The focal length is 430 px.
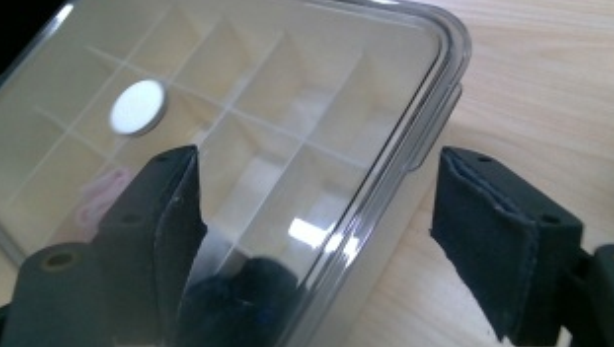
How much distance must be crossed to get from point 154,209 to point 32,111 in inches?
12.08

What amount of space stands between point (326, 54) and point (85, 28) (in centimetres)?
20.3

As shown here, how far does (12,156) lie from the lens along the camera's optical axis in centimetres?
30.6

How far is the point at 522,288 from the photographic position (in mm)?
75

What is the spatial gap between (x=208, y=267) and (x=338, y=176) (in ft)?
0.280

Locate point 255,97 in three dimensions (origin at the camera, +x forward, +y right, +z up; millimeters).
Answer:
(262, -32, 47)

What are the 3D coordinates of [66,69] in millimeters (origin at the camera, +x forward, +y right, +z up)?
(322, -191, 82)

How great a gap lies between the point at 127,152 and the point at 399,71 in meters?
0.173

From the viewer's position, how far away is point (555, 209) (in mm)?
76

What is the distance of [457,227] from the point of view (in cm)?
9.3

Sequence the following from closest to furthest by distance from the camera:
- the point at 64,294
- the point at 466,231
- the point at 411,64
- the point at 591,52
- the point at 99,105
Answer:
1. the point at 64,294
2. the point at 466,231
3. the point at 411,64
4. the point at 591,52
5. the point at 99,105

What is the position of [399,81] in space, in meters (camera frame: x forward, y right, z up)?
(0.239, 0.051, 0.051)

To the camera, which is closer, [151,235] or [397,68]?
[151,235]

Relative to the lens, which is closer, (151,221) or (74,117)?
(151,221)

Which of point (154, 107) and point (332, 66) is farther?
point (332, 66)

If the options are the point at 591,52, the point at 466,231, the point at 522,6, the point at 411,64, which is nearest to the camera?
the point at 466,231

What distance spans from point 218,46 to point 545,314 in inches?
10.57

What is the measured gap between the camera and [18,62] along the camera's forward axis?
0.305 m

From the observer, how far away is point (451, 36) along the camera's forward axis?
0.186 metres

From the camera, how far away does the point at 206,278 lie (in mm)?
182

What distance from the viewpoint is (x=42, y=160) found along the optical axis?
288 millimetres

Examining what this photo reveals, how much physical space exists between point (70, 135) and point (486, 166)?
28.7cm

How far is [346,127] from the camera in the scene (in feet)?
0.808
